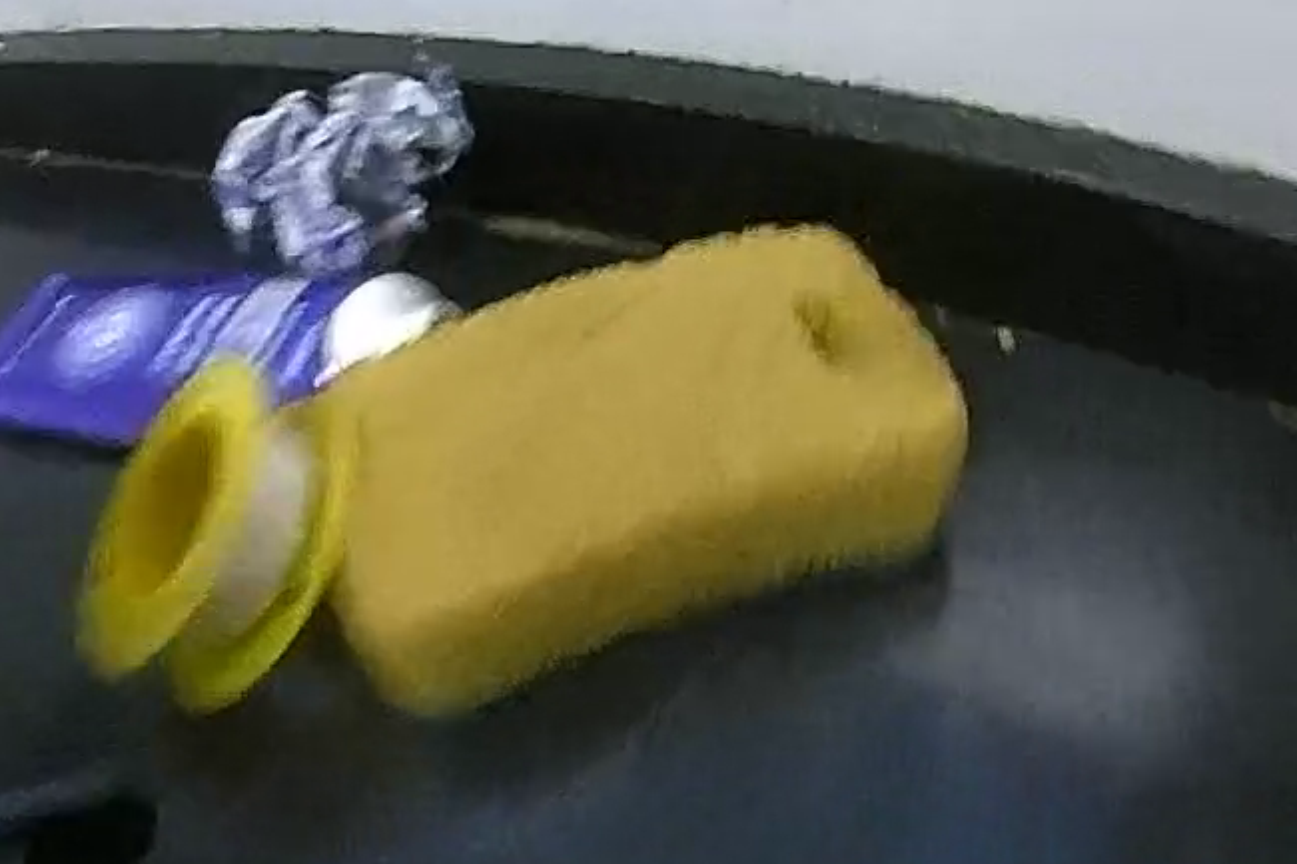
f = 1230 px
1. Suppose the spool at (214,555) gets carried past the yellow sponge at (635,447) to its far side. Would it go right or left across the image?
right
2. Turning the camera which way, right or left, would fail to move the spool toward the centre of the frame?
right
